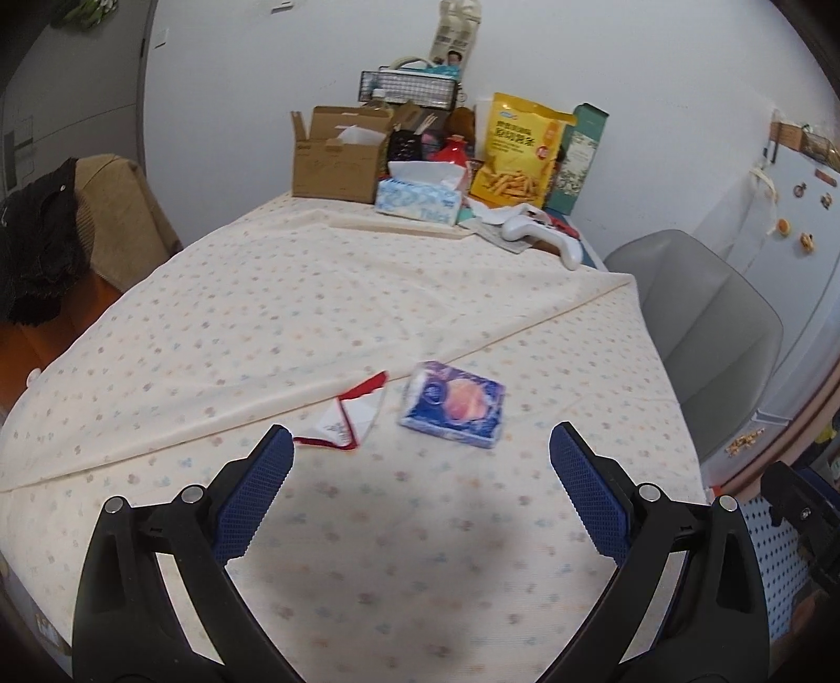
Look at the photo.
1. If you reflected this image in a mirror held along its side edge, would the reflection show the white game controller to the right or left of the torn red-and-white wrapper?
left
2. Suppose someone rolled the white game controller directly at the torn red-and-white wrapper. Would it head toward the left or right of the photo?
left
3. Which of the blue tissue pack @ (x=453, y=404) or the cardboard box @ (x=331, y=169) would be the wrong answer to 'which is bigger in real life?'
the blue tissue pack
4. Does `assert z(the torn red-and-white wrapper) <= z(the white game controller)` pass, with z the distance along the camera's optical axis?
yes
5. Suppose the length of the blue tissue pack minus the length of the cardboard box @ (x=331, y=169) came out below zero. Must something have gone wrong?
no
